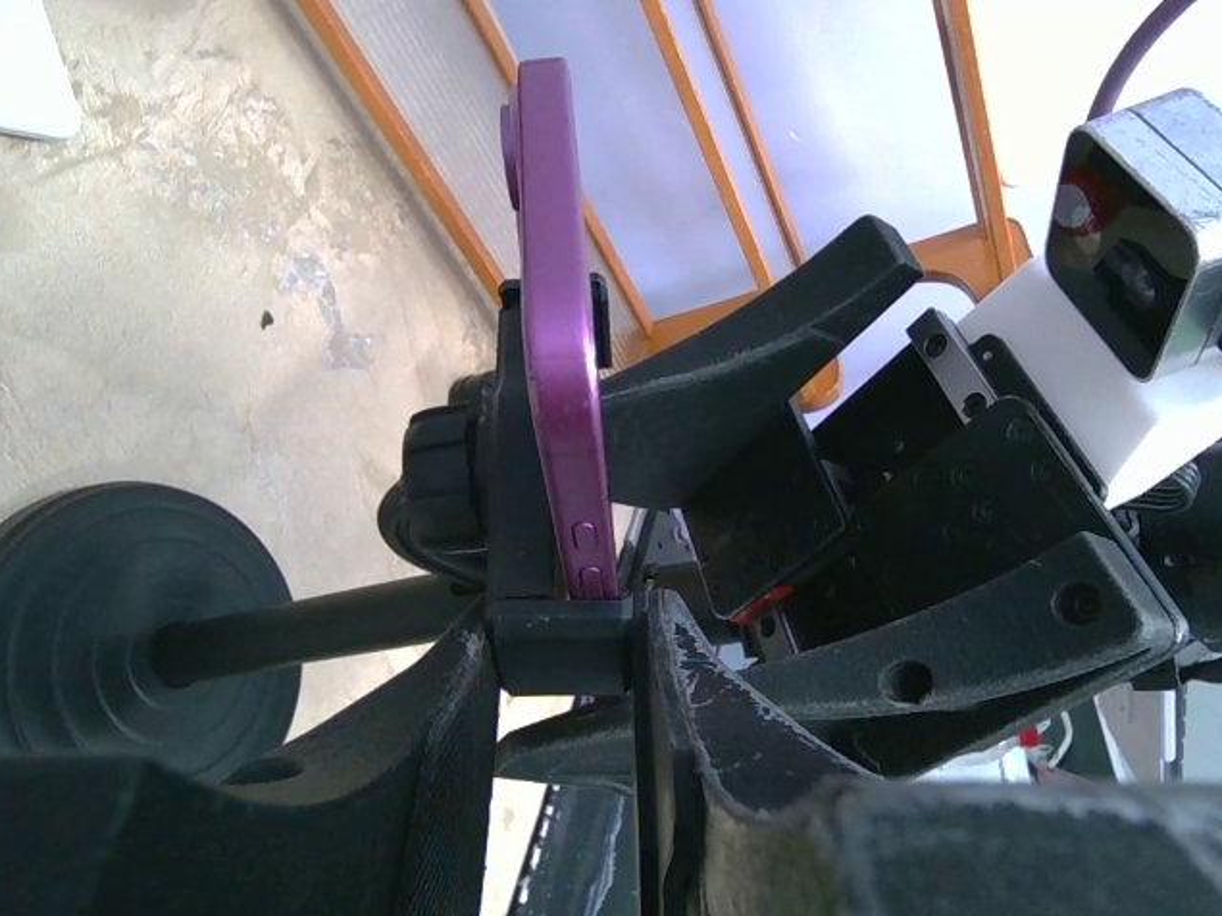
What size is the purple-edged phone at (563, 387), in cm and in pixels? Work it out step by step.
Real size ≈ 7.9 cm
Endpoints: (531, 62), (585, 596)
Size in the image = √((585 − 531)² + (596 − 62)²) = 537 px
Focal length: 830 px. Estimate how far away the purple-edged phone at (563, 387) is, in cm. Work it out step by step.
Depth = focal length × real size ÷ size in the image = 830 × 7.9 ÷ 537 = 12.2 cm
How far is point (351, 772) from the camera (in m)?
0.074
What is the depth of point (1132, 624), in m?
0.138
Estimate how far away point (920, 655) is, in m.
0.151
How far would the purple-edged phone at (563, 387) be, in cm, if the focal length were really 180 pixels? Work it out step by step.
Depth = focal length × real size ÷ size in the image = 180 × 7.9 ÷ 537 = 2.6 cm
